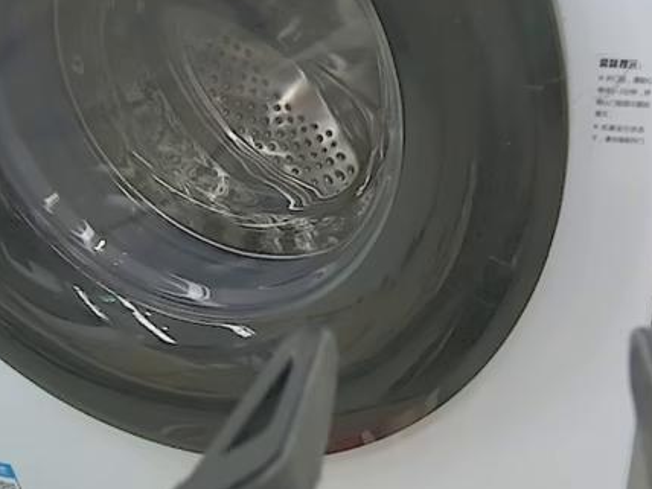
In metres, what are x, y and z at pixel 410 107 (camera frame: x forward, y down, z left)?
(0.431, -0.077, -0.047)

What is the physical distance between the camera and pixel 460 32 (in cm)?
38.6

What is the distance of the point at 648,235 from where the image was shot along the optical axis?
0.426 meters

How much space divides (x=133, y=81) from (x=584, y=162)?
0.326 m

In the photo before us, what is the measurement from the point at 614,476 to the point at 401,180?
26.5 centimetres

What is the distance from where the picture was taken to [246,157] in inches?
22.47

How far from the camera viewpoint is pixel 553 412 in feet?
1.649

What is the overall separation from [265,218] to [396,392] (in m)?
0.175

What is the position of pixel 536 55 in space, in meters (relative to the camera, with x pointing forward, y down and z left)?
(0.366, -0.093, -0.102)

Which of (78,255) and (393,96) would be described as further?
(78,255)

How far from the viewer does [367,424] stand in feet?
1.661

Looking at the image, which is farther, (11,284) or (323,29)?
(11,284)

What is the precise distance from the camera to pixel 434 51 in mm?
402

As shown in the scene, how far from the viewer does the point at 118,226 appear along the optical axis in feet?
2.040

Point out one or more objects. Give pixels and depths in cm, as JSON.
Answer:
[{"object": "door", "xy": [491, 70], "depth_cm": 38.4}]

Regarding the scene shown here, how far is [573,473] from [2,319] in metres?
0.433

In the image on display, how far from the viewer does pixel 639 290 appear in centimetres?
44.3

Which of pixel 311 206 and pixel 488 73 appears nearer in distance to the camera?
pixel 488 73
